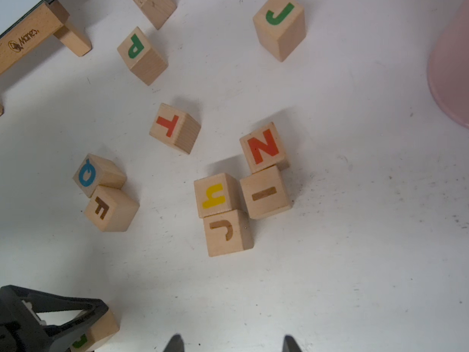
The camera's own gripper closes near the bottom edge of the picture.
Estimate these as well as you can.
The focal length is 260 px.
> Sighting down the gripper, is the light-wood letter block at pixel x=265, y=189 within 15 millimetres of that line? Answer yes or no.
No
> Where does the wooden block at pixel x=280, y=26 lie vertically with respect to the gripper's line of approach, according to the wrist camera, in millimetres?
115 up
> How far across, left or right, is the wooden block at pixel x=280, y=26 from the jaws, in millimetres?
35 to the right
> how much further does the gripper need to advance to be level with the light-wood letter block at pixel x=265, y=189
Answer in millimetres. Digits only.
112
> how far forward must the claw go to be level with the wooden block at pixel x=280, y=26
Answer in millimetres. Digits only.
172
